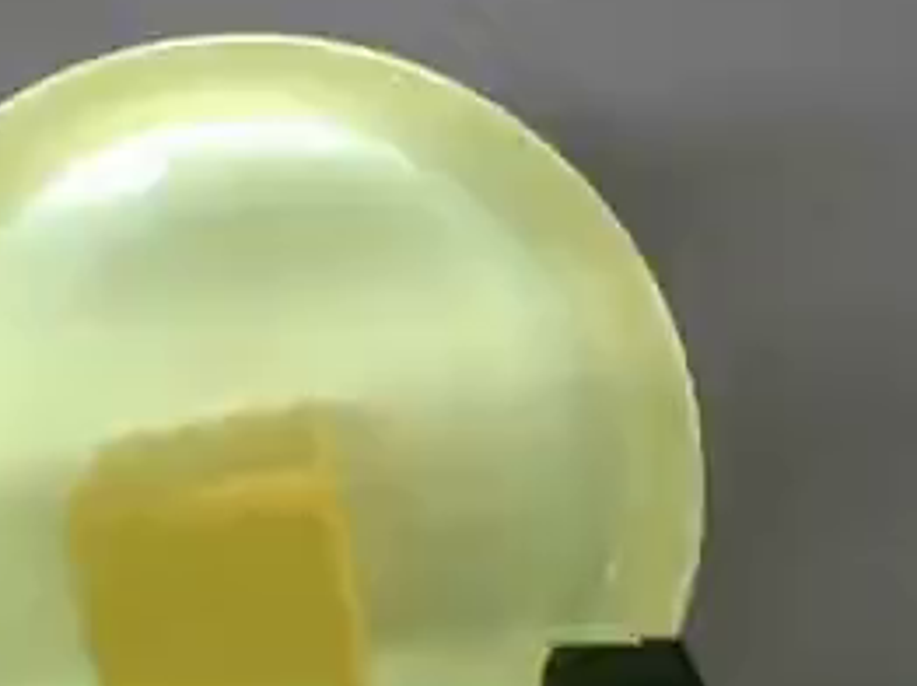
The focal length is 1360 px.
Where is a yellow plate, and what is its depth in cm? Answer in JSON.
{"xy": [222, 225], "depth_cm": 28.4}
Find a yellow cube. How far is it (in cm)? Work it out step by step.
Position in the image: (215, 579)
Endpoints: (81, 604), (351, 559)
Span in pixels = √((351 − 81)² + (604 − 559)²) = 274 px
True span ≈ 4.8 cm
Distance = focal length × true span ÷ span in pixels = 1360 × 4.8 ÷ 274 = 23.8 cm
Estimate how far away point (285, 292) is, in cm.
28.5
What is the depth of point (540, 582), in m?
0.289
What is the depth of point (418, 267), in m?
0.285
